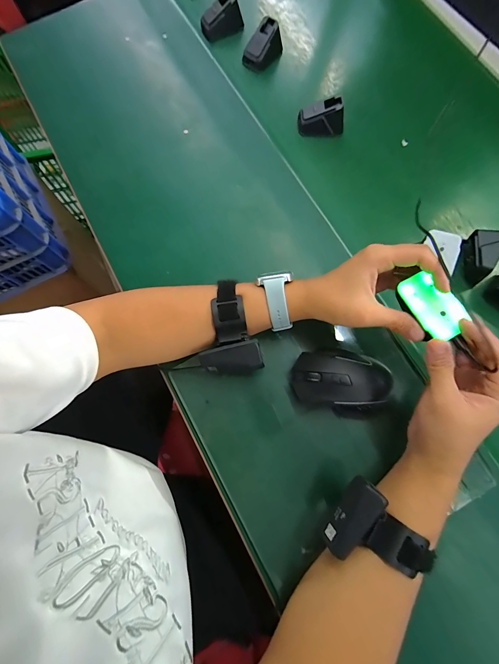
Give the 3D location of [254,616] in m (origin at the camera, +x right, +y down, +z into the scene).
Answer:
(0.007, 0.406, 0.437)

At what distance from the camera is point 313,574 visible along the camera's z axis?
12.11 inches

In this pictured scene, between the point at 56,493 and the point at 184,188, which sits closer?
the point at 56,493

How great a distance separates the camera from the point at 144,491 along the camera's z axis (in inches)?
15.26

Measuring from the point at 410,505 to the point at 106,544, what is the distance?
30.3cm

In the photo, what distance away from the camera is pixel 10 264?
680mm

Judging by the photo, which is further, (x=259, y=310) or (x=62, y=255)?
(x=62, y=255)

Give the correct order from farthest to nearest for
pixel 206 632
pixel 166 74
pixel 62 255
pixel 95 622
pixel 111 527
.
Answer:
pixel 62 255 > pixel 166 74 > pixel 206 632 > pixel 111 527 > pixel 95 622

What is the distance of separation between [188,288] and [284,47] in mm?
473

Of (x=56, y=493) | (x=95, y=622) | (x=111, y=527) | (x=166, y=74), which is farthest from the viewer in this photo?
(x=166, y=74)

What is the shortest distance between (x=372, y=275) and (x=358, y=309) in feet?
0.118

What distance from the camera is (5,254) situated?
65.8cm

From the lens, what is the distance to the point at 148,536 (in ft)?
1.127

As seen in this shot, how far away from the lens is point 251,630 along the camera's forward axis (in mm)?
421

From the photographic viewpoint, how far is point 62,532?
0.286 meters

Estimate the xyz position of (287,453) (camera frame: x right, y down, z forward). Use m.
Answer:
(0.054, 0.173, 0.437)

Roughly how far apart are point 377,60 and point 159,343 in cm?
78.8

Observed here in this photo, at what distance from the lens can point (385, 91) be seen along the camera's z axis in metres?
0.671

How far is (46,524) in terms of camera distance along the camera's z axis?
0.267 metres

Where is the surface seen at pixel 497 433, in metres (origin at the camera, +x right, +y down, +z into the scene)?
(0.350, 0.144, 0.434)

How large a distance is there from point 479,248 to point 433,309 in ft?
0.595

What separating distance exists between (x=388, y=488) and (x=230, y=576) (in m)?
0.361

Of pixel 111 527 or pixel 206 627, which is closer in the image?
pixel 111 527
